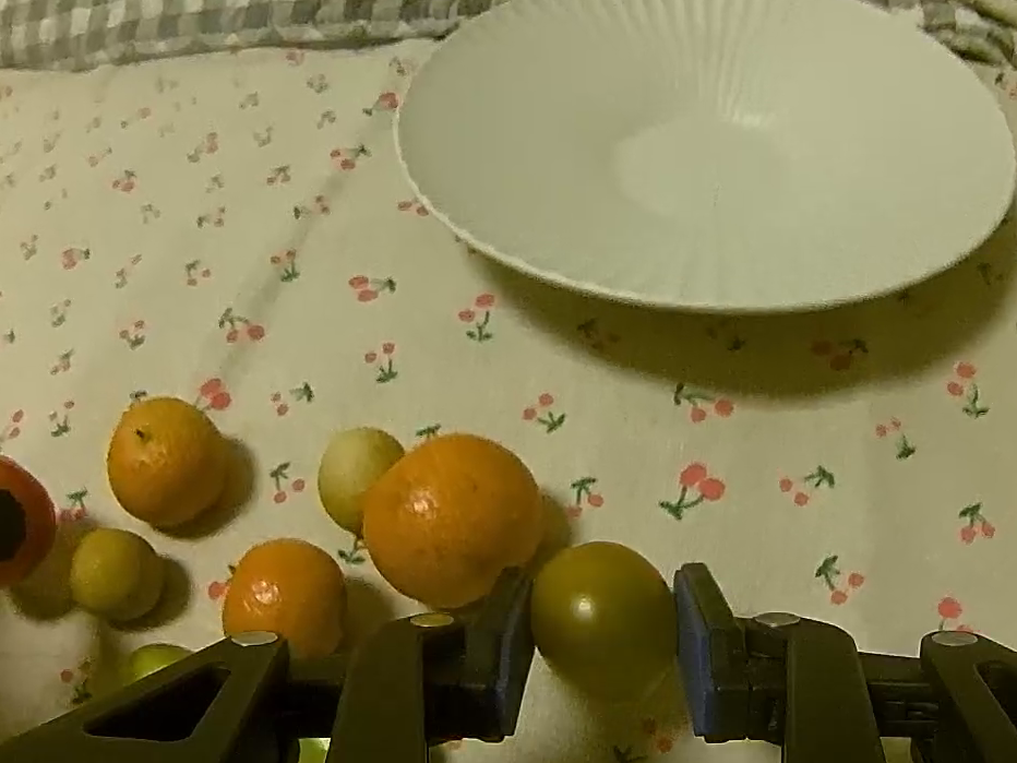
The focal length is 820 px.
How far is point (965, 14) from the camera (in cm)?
31.1
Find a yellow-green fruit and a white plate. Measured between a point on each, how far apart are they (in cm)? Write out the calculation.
Yellow-green fruit: pixel (603, 607), depth ≈ 12.8 cm
White plate: pixel (675, 139), depth ≈ 29.9 cm
Gap across the image ≈ 13.3 cm
Depth gap = 29.9 - 12.8 = 17.1 cm
Straight-line distance = sqrt(gap across the image^2 + depth gap^2) = sqrt(13.3^2 + 17.1^2) = 21.7 cm
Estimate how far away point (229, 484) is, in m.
0.22
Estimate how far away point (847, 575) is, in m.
0.19
